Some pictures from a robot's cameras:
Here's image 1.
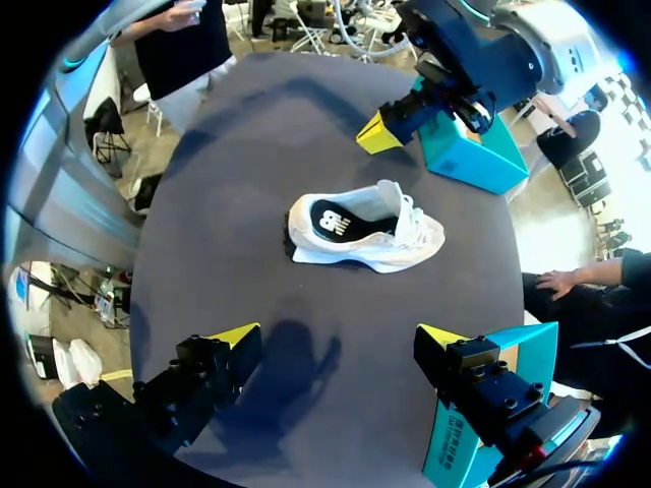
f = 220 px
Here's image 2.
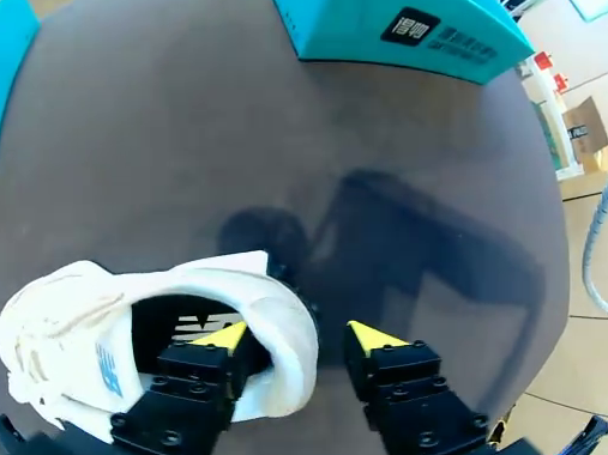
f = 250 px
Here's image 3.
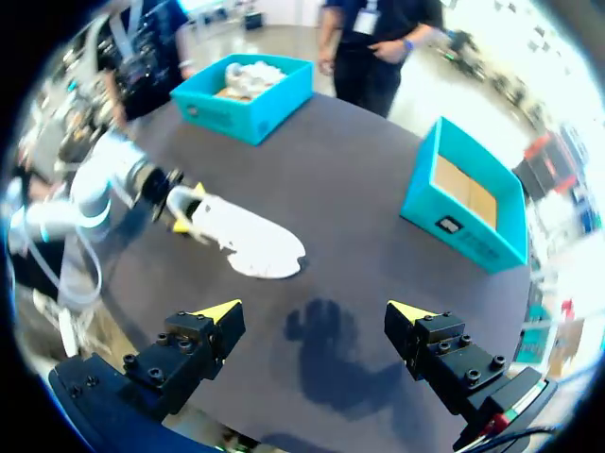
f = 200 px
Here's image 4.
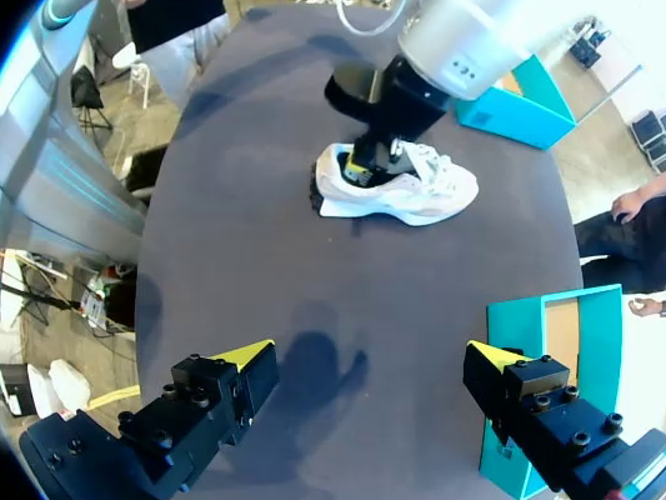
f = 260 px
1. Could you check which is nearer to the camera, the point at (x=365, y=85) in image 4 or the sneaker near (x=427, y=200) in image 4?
The point at (x=365, y=85) in image 4
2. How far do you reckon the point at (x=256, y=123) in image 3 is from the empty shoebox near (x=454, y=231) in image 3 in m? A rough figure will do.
~0.53 m
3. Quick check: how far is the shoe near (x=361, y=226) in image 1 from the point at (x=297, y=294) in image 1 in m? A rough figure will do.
~0.16 m
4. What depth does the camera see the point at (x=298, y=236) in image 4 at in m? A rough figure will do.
~0.42 m
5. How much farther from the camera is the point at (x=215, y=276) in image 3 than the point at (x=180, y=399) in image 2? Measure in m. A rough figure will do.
0.31 m
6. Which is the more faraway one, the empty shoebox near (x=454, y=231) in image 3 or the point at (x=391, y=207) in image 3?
The point at (x=391, y=207) in image 3
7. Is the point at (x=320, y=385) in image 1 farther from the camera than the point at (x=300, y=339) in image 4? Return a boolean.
False
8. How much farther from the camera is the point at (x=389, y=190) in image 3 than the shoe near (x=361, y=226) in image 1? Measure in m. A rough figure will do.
0.11 m
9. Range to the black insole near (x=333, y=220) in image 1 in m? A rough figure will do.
~0.31 m
